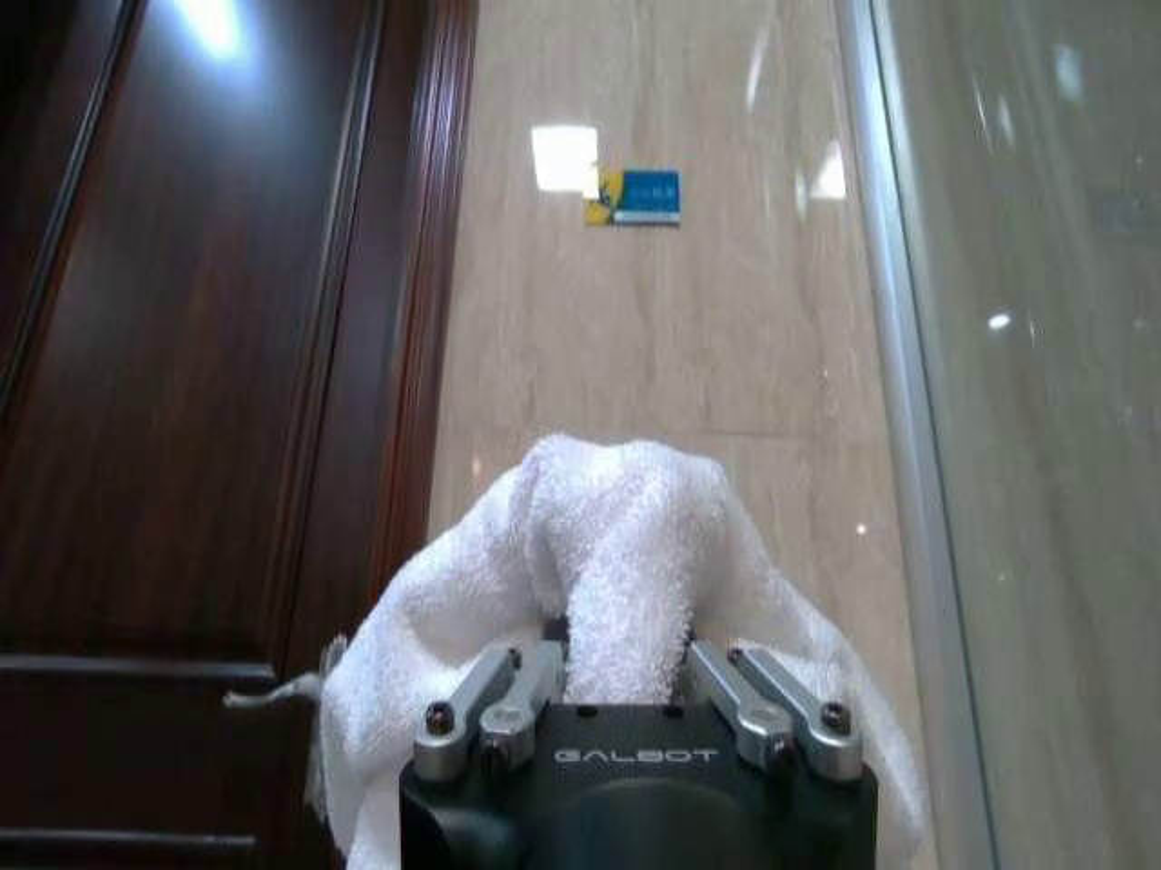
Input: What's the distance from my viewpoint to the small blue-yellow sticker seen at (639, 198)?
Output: 0.731 m.
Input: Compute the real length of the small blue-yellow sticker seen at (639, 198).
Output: 0.099 m.
